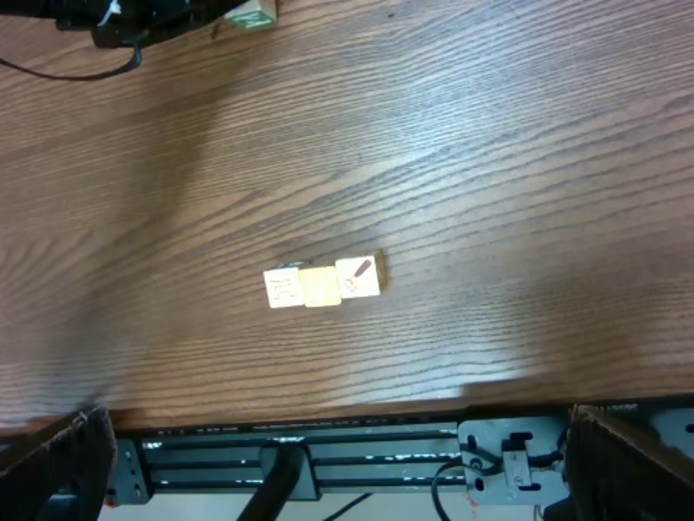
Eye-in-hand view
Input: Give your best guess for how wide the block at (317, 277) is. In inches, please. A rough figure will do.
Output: Looks like 1 in.
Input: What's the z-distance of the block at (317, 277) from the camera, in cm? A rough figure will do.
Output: 36 cm from the camera.
